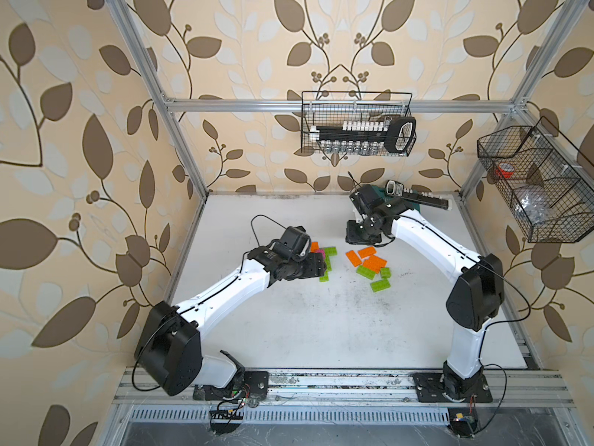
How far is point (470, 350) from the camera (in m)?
0.579
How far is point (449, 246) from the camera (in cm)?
53.4
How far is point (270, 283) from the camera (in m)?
0.587
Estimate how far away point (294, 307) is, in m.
0.912
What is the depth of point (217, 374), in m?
0.585
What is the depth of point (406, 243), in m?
0.608
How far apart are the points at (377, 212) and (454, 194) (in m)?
0.796
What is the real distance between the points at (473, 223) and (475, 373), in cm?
71.0
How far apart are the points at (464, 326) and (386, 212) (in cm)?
27.2
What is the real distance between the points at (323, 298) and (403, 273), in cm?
30.0
